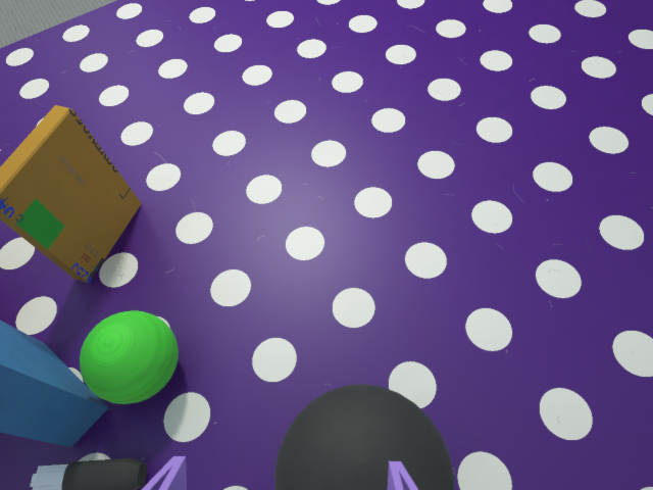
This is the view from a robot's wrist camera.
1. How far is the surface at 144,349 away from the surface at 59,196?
~9 cm
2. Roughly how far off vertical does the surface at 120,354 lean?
~68°
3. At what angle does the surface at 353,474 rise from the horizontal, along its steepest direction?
~9°
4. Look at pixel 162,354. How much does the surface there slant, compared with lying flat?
~68°
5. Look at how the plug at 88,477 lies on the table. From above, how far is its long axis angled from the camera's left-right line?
~3°
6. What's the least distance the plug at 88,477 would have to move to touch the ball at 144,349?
~2 cm
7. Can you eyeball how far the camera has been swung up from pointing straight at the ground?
~31°
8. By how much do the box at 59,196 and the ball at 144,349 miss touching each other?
~5 cm
